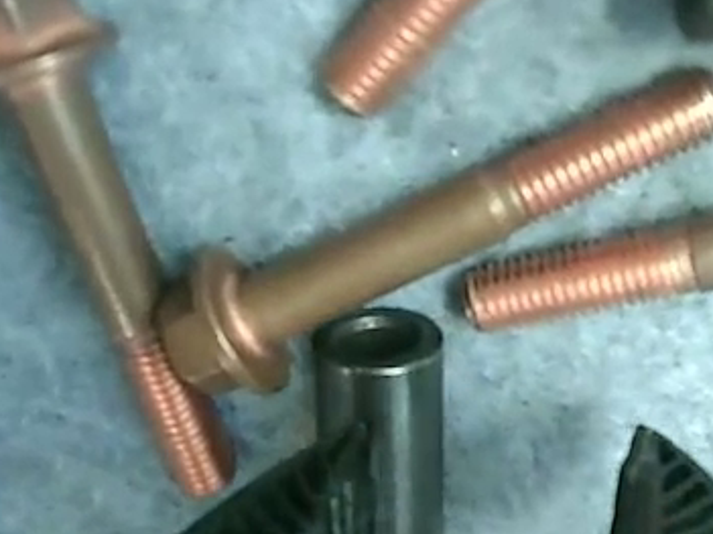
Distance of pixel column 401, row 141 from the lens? 117 millimetres.
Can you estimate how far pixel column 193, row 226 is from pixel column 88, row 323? 23 millimetres.
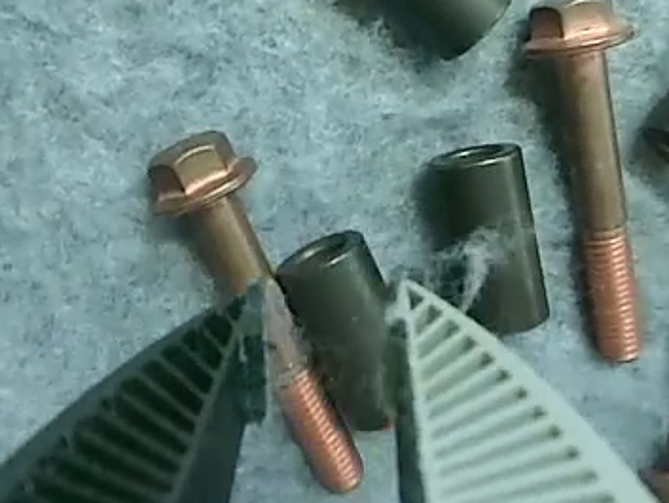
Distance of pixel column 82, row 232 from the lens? 153 millimetres.
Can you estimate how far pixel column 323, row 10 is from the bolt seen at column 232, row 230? 45 millimetres.
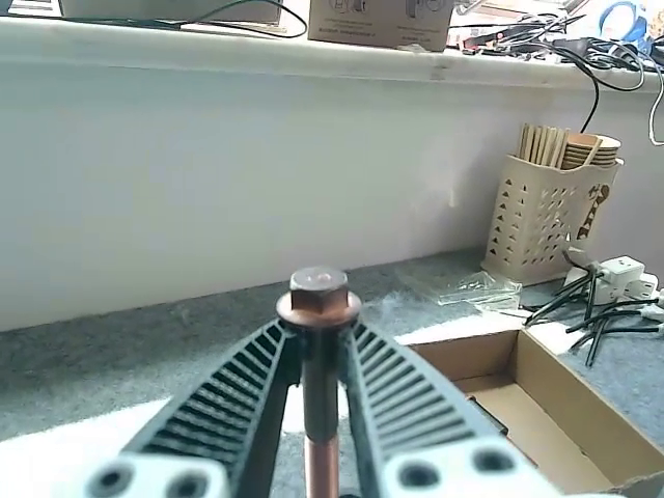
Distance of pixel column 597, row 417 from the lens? 351 millimetres.
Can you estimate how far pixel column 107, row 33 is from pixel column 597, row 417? 468 millimetres.
